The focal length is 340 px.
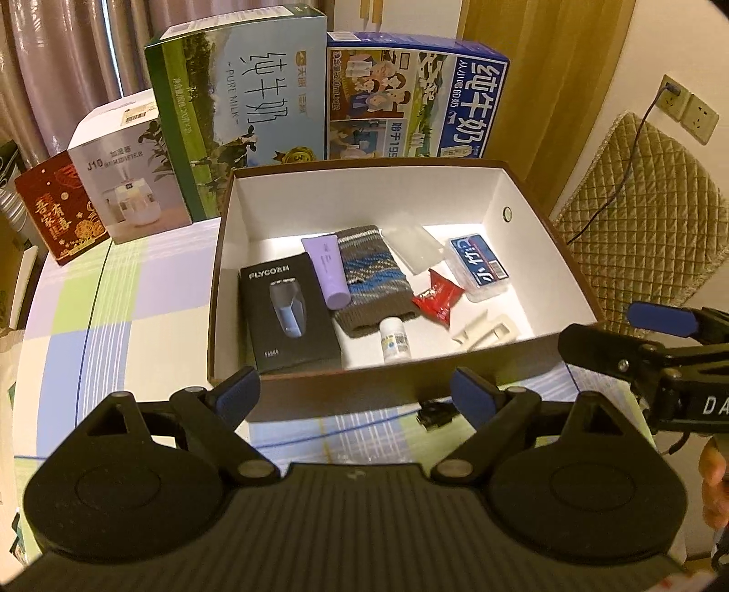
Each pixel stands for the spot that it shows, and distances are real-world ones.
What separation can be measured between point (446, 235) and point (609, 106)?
2.256 ft

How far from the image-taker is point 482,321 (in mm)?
349

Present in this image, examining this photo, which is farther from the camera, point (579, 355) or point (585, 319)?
point (585, 319)

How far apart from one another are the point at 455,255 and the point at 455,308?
67 millimetres

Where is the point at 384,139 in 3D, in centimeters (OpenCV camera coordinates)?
(4.4, -22.9, 48.2)

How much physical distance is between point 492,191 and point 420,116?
0.516 feet

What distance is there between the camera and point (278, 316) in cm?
32.2

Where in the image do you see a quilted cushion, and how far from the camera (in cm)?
(638, 218), 58.3 cm

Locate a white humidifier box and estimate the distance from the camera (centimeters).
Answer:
[123, 177], 34.6 centimeters

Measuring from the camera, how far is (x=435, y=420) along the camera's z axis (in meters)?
0.307

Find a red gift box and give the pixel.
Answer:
[59, 213]

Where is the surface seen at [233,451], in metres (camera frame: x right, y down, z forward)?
(-0.027, 0.035, 0.064)

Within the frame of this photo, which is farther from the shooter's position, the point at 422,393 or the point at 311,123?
the point at 311,123

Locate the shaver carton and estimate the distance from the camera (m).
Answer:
(287, 312), 0.326 m

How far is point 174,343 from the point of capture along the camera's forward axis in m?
0.345

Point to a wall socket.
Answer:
(688, 109)

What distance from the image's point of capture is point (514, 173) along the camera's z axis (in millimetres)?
383

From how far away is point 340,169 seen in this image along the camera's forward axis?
0.370 m

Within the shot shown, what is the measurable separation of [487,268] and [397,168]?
0.163m

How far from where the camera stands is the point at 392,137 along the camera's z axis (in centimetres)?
48.3

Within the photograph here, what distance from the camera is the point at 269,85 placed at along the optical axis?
33.2 centimetres

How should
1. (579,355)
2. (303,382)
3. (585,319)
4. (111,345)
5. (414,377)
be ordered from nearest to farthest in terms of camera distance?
(579,355), (303,382), (414,377), (585,319), (111,345)
